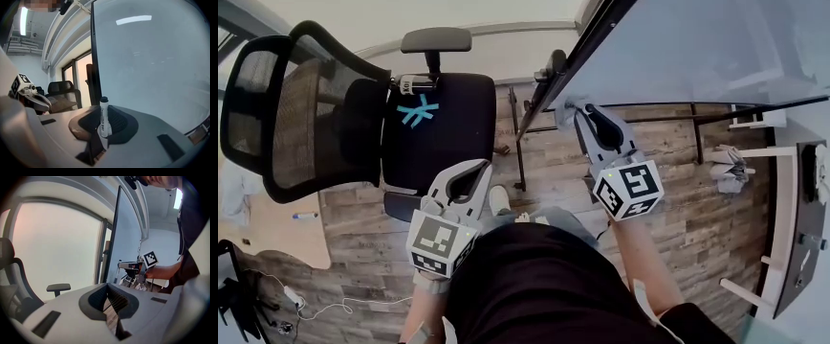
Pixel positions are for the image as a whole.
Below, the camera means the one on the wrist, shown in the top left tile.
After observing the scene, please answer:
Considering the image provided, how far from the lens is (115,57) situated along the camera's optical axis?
0.119 metres

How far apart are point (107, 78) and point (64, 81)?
0.789 meters

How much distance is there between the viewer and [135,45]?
0.093m

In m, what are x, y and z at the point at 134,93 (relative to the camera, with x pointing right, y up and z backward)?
(0.068, -0.022, -0.111)

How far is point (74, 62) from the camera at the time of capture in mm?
1262

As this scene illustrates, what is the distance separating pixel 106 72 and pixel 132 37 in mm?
114

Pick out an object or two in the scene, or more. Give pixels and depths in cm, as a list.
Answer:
- dark cap (104,99): 10.0 cm

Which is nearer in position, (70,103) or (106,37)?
(106,37)

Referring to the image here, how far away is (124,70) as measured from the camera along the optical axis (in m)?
0.115

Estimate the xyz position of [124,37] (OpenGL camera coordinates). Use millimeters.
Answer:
(51, 117, -100)

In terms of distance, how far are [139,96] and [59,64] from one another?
2.053 metres

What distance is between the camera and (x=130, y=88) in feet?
0.372

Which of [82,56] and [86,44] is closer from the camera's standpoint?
[86,44]

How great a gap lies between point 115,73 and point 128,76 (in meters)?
0.031

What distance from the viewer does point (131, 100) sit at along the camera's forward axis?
11.6 centimetres

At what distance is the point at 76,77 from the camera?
1.331 m

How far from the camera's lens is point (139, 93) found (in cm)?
10.6

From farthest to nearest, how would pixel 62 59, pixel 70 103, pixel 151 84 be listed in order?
1. pixel 62 59
2. pixel 70 103
3. pixel 151 84
